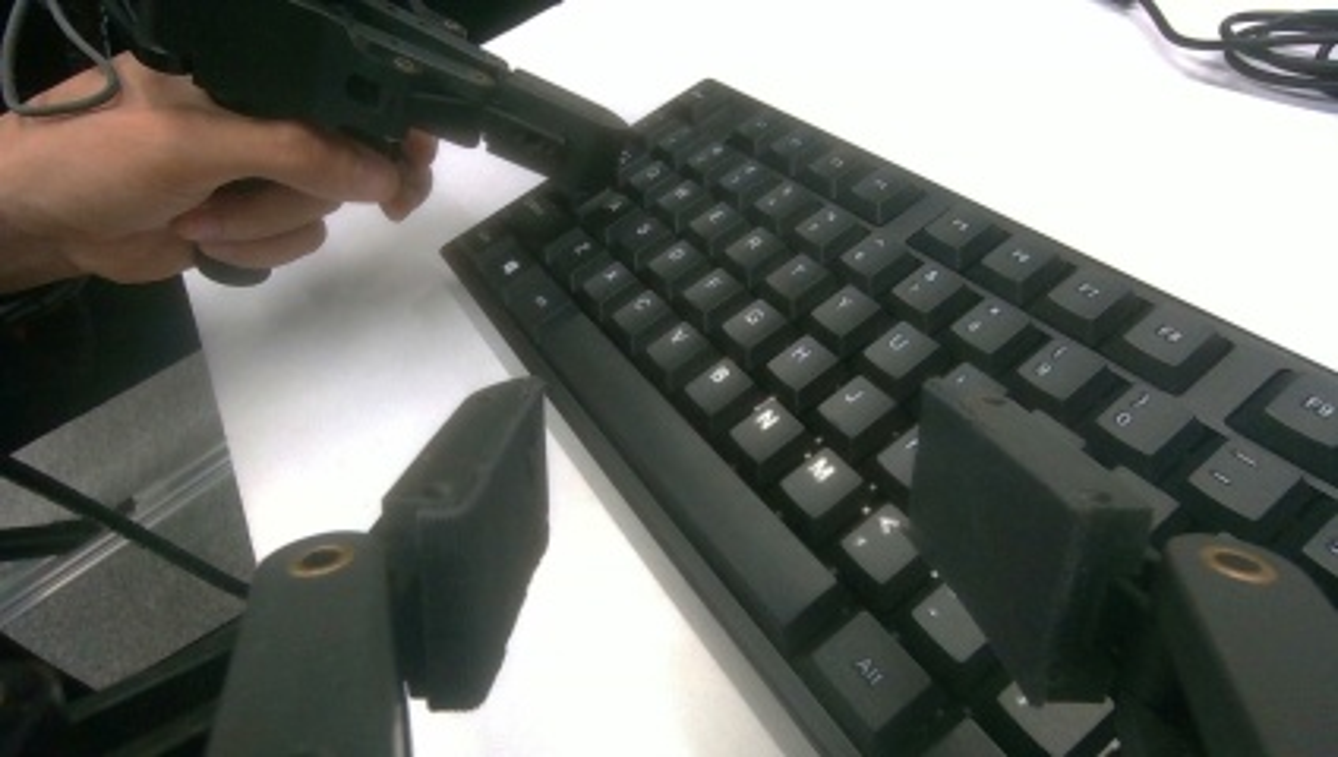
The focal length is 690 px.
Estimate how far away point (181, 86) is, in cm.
19.6
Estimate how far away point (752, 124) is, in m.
0.239
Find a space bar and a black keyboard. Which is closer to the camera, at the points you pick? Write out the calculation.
Space bar: pixel (777, 578), depth ≈ 14.0 cm
Black keyboard: pixel (736, 301), depth ≈ 19.1 cm
Comparison: 14.0 < 19.1
Answer: space bar
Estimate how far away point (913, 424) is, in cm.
15.6
